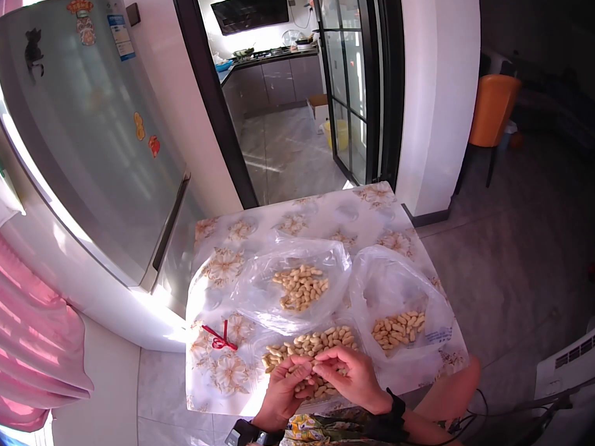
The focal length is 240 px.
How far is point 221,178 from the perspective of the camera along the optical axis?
0.997 m

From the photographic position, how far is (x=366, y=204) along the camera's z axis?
704mm

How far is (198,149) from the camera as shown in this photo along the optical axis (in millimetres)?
878

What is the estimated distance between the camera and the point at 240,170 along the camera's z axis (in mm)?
987

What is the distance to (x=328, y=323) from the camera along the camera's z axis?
1.468 ft

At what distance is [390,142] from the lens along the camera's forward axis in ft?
3.301

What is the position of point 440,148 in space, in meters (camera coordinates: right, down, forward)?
(0.656, -0.332, 0.909)

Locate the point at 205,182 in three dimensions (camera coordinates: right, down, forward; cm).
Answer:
(-40.6, -17.8, 99.2)

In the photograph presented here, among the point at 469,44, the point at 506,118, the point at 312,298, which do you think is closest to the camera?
the point at 312,298

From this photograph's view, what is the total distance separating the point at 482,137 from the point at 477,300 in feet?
3.038

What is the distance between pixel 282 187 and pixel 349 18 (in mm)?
2371

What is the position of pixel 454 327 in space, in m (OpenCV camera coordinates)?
(0.345, 0.231, 0.403)

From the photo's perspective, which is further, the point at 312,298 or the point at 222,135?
the point at 222,135

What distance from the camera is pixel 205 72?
2.188ft

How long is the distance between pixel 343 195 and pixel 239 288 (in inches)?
17.09

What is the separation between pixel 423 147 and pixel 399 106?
21.5 cm

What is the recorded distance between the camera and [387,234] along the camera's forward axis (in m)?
0.614

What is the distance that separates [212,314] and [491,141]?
1.684 metres

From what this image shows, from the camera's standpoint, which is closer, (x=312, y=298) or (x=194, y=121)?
(x=312, y=298)

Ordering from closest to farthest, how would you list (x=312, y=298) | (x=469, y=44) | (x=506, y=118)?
(x=312, y=298)
(x=469, y=44)
(x=506, y=118)

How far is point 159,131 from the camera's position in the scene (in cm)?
77.0

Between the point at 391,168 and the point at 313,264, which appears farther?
the point at 391,168

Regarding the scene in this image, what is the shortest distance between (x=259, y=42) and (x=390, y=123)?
2.409 metres
